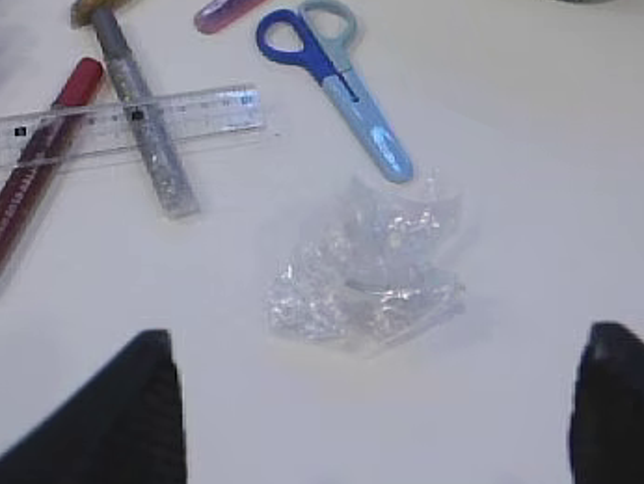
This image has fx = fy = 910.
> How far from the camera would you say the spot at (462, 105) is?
448 mm
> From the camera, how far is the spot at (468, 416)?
358 mm
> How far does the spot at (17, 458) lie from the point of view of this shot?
90 mm
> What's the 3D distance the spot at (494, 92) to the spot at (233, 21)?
141 mm
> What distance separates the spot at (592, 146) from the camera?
434 mm
